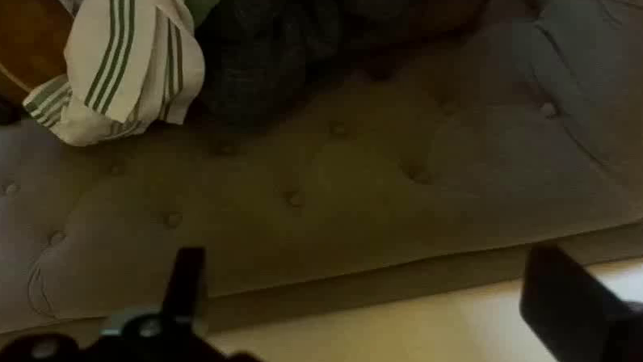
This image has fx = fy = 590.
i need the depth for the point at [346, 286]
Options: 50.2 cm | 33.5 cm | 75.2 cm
75.2 cm
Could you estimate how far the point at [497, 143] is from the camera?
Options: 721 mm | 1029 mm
721 mm
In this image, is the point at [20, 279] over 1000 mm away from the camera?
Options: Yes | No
No
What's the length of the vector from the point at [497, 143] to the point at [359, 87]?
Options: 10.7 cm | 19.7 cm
19.7 cm
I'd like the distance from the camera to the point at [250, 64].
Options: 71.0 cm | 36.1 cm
71.0 cm
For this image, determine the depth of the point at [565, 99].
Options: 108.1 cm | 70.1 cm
70.1 cm
